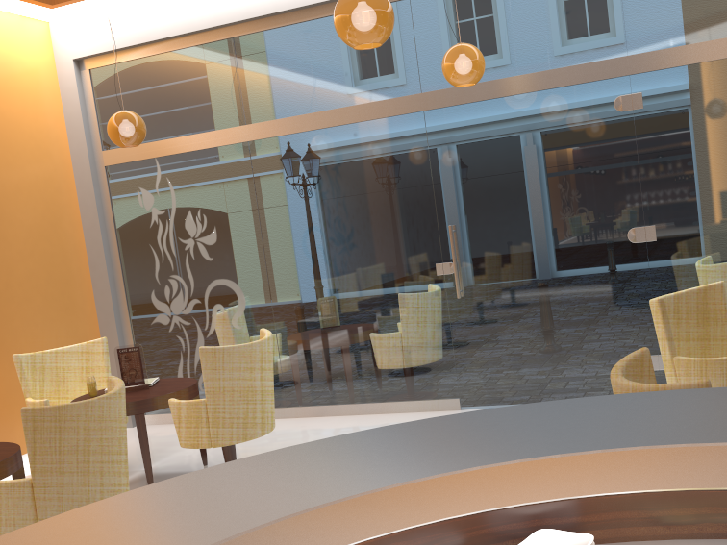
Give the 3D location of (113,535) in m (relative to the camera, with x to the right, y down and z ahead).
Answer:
(-0.49, 0.52, 1.68)

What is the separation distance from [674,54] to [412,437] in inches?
199

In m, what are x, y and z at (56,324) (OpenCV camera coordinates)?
(-2.75, 0.47, 7.82)

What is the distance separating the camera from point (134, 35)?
784 cm

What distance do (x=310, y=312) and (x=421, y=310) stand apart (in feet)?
3.41

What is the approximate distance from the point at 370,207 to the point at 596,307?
2052 millimetres

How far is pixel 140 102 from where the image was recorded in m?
7.99

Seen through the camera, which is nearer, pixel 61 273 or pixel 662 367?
pixel 662 367

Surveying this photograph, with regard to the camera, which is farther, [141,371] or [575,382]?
[575,382]

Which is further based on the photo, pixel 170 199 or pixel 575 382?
pixel 170 199

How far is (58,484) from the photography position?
13.3 feet

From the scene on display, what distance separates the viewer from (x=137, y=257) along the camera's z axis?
8.19 m

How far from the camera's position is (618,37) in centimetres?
635

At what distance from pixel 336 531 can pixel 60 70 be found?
7.45 meters

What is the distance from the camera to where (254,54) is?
7508mm

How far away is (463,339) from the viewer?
7.04 m

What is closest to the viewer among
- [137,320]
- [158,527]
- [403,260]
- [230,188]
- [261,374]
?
[158,527]

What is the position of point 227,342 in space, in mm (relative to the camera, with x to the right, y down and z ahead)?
(-1247, 648, 7907)

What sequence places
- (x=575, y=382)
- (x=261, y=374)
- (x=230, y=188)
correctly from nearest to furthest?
(x=261, y=374) < (x=575, y=382) < (x=230, y=188)

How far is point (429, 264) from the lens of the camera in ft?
23.3

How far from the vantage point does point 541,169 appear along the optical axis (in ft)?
21.9

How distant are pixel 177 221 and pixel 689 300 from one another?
15.4 ft

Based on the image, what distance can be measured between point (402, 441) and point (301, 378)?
18.5 feet
